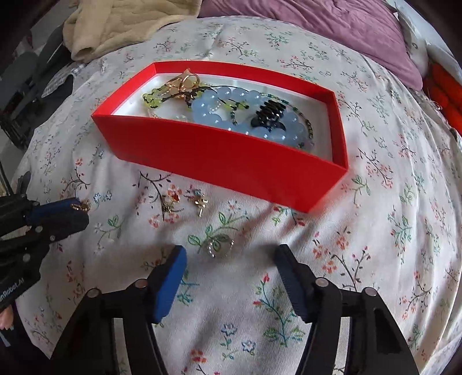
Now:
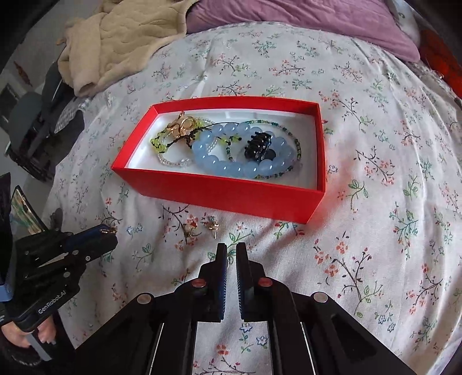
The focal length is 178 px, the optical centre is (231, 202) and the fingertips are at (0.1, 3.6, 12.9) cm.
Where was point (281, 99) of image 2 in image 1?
[295, 78]
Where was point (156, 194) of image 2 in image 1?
[136, 157]
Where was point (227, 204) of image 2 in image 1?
[222, 176]
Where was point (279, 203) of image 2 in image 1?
[288, 179]
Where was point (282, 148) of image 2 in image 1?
[294, 124]
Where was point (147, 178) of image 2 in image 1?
[131, 131]
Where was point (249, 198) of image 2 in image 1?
[253, 168]
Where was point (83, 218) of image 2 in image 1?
[48, 180]
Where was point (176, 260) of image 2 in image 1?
[148, 239]
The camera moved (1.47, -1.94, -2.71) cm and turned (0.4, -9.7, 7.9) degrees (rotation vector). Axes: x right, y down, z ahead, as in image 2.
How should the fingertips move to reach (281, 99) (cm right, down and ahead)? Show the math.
In image 1: (295, 78)
Lens distortion: too large to triangulate
Depth by eye ≈ 13.5 cm
Right of the camera ≈ 4.4 cm
Down from the camera ≈ -9.2 cm
From the fingertips = (right, down, depth) − fingertips = (4.4, -9.2, 13.5) − (0.1, 3.6, 12.9) = (4.3, -12.8, 0.6) cm
Between the fingers? no
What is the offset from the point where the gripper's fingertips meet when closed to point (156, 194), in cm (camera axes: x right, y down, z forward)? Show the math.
In image 1: (136, 157)
Lens distortion: too large to triangulate
Depth by eye ≈ 17.2 cm
Right of the camera ≈ -7.7 cm
Down from the camera ≈ -0.8 cm
From the fingertips = (right, down, depth) − fingertips = (-7.7, -0.8, 17.2) − (0.1, 3.6, 12.9) = (-7.8, -4.4, 4.3) cm
Between the fingers? no
